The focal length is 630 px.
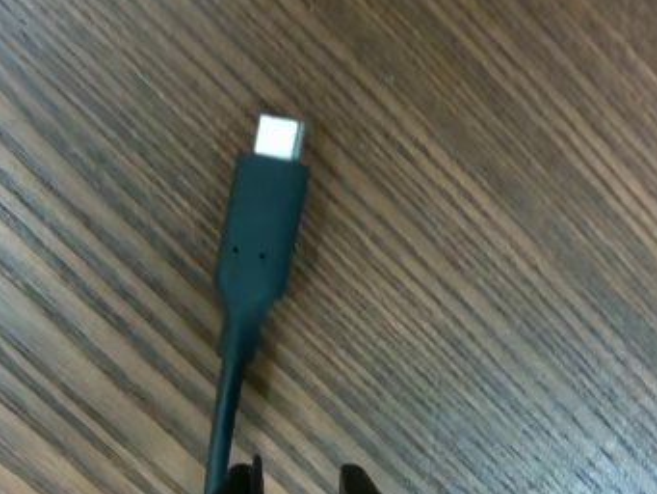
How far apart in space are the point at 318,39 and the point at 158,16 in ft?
0.086

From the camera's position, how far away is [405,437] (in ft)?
0.373

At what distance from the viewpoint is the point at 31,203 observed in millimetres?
104

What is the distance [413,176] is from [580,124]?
0.030 metres

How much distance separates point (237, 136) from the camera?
0.105 metres

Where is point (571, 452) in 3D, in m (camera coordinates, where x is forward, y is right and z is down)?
(0.116, 0.045, 0.038)

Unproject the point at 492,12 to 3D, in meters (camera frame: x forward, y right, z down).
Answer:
(0.105, 0.027, -0.038)

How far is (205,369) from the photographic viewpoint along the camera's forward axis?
11.0cm

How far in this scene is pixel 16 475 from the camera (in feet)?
0.363

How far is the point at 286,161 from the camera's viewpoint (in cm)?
10.0

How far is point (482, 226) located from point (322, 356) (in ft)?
0.117

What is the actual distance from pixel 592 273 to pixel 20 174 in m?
0.100

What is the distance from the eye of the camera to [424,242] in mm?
109

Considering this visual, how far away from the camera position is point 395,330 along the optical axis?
0.111 metres

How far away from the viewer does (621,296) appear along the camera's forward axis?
11.3cm

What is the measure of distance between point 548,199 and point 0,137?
3.68 inches

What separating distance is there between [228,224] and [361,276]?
25 mm

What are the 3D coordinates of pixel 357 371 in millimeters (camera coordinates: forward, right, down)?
(112, 5, 22)
